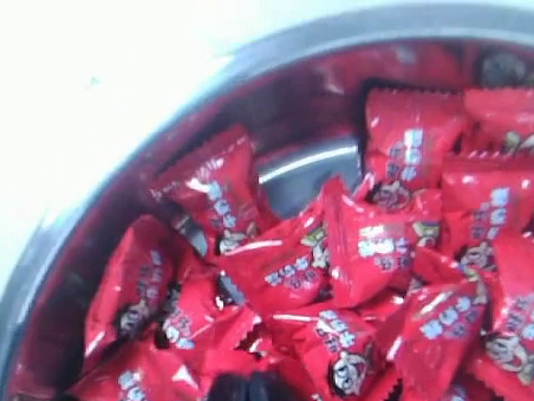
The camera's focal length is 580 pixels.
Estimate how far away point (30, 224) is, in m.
0.190
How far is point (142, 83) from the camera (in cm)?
18.7
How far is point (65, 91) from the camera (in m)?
0.189
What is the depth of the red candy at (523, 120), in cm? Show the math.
True span: about 1.5 cm
Edge pixels: (523, 89), (523, 150)
Span in pixels = 150 - 89 = 61 px
Distance = focal length * true span / span in pixels = 580 * 1.5 / 61 = 14.3 cm
